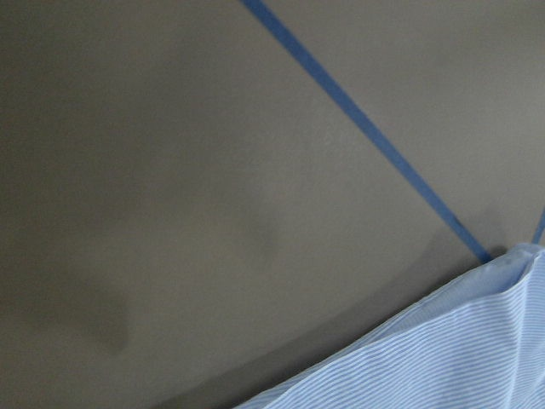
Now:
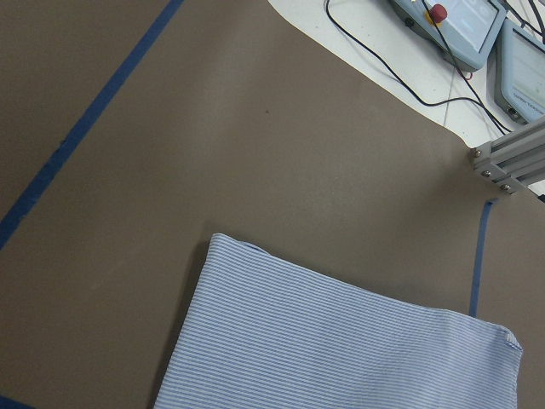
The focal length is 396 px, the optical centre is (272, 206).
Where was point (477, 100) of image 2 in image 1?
out of view
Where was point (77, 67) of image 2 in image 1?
out of view
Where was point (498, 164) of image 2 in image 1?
out of view
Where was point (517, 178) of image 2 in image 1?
out of view
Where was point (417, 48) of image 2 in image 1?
out of view
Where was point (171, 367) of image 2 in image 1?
out of view
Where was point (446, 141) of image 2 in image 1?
out of view
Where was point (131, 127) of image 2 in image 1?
out of view
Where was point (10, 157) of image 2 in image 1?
out of view
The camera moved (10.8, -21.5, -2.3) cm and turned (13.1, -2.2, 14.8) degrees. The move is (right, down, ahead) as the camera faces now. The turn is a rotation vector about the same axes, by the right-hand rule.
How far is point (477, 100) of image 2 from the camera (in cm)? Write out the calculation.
Match in image 1: out of view, so can't triangulate
Estimated depth: about 70.7 cm
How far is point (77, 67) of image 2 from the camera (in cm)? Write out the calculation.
Match in image 1: out of view, so can't triangulate
Estimated depth: about 30.5 cm
